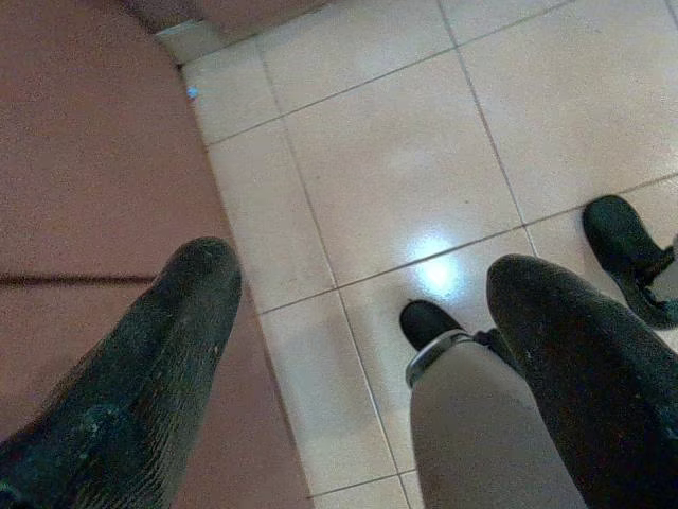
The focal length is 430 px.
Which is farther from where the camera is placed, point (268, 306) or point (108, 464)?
point (268, 306)

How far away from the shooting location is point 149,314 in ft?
0.23

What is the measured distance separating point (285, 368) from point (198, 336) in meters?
0.64

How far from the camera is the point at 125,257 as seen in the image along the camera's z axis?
38.8 centimetres

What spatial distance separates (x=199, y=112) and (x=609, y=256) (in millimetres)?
684

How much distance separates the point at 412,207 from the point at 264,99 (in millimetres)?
309

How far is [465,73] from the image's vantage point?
65.0cm

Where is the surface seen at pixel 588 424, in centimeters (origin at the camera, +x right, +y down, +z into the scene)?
(4.0, 2.8, 6.9)

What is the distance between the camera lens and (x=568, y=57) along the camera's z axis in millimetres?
625

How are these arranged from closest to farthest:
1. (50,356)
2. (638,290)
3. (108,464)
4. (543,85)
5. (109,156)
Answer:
1. (108,464)
2. (50,356)
3. (109,156)
4. (638,290)
5. (543,85)

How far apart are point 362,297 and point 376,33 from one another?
423 millimetres

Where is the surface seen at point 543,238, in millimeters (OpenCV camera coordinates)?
(296, -24, 622)

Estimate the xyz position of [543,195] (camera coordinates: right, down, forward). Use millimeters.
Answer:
(297, -86, 624)

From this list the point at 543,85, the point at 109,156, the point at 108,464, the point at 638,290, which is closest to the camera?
the point at 108,464

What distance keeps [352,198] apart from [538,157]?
285 millimetres

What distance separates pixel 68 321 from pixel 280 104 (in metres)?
0.51

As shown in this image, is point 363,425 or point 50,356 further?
point 363,425

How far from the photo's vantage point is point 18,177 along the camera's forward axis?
301mm

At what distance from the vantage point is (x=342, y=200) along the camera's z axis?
26.81 inches

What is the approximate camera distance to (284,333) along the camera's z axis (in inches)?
27.06

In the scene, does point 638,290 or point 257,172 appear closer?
point 638,290

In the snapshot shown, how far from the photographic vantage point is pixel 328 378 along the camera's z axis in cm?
67.2

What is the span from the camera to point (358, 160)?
2.227 feet
